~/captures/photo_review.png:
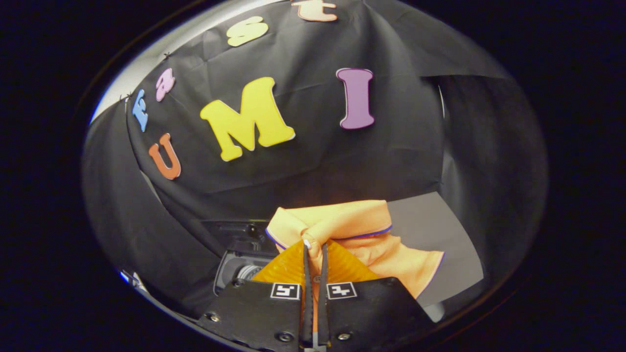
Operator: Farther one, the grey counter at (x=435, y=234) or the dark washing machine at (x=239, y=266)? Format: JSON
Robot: {"result": "dark washing machine"}
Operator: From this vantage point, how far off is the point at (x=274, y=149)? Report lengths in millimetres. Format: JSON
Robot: {"result_mm": 610}
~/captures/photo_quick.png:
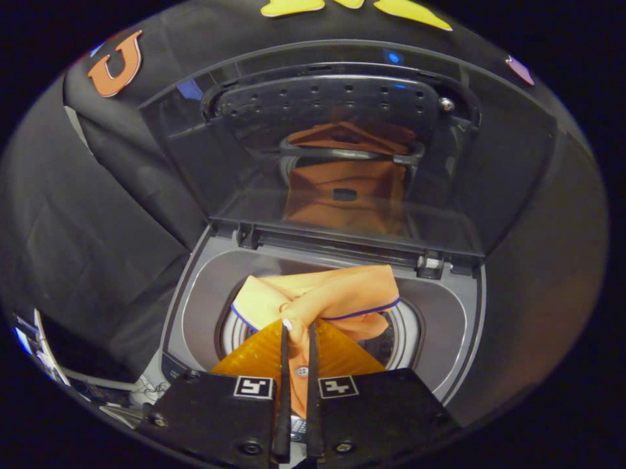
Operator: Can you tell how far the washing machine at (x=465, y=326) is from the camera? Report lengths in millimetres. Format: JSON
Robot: {"result_mm": 145}
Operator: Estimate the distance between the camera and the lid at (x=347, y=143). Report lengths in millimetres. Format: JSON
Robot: {"result_mm": 131}
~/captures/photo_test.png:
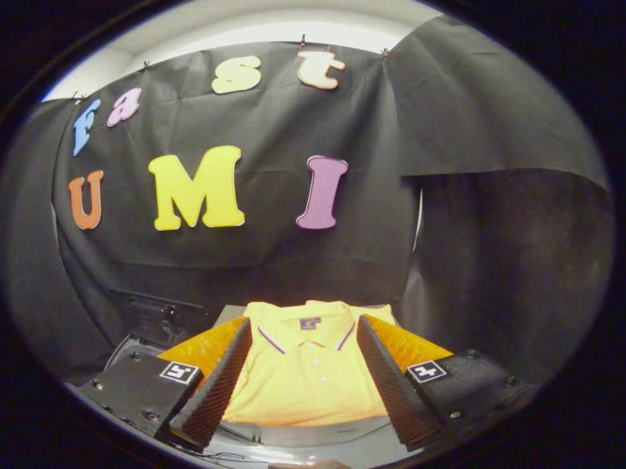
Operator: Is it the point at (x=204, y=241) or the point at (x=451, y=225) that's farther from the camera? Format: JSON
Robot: {"result": "point at (x=204, y=241)"}
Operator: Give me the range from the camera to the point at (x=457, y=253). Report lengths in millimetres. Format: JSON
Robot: {"result_mm": 525}
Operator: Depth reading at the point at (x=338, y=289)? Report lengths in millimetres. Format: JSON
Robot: {"result_mm": 815}
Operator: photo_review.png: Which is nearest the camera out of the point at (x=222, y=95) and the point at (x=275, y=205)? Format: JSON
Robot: {"result": "point at (x=222, y=95)"}
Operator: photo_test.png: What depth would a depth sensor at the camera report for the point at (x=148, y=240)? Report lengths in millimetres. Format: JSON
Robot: {"result_mm": 635}
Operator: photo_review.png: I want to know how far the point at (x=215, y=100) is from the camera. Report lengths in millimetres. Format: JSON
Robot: {"result_mm": 462}
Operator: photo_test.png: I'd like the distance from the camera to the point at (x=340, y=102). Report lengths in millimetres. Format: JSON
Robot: {"result_mm": 596}
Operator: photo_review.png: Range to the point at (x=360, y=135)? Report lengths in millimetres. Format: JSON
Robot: {"result_mm": 588}
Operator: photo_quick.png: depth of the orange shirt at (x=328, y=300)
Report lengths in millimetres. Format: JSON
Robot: {"result_mm": 140}
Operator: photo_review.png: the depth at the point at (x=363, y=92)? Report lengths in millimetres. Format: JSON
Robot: {"result_mm": 483}
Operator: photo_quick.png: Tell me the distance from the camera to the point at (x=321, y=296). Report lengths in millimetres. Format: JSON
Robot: {"result_mm": 140}
